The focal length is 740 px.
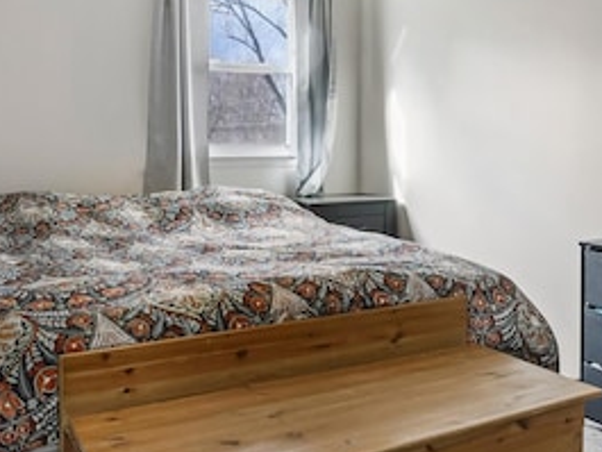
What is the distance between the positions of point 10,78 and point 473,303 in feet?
8.51

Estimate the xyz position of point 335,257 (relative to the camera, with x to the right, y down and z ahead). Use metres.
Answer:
(0.12, 0.10, 2.58)

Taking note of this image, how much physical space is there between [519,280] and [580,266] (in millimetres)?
547

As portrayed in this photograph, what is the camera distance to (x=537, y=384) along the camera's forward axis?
2.01 metres

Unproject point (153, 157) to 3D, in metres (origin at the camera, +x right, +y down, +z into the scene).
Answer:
(-0.79, -0.38, 4.04)

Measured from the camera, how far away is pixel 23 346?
1.83 m

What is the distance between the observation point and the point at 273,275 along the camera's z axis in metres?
2.24

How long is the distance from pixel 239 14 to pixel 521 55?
175 cm

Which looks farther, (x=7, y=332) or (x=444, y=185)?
(x=444, y=185)

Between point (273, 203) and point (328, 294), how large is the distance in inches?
63.1

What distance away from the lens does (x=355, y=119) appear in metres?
4.79

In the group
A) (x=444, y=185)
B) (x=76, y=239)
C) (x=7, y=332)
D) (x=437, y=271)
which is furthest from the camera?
(x=444, y=185)

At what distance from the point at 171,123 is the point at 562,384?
265cm

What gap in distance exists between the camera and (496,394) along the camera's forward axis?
6.39ft

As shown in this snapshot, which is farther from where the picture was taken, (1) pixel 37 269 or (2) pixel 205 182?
(2) pixel 205 182

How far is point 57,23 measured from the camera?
3796 millimetres

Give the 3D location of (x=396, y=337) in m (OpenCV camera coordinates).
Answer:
(0.29, 0.32, 2.25)

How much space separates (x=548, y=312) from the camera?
11.4 ft

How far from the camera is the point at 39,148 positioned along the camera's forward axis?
12.5ft

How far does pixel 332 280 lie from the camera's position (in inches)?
87.8

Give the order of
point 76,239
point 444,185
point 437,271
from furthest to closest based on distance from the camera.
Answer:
point 444,185
point 76,239
point 437,271

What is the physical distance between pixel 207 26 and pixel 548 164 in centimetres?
201

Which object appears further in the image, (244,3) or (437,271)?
(244,3)
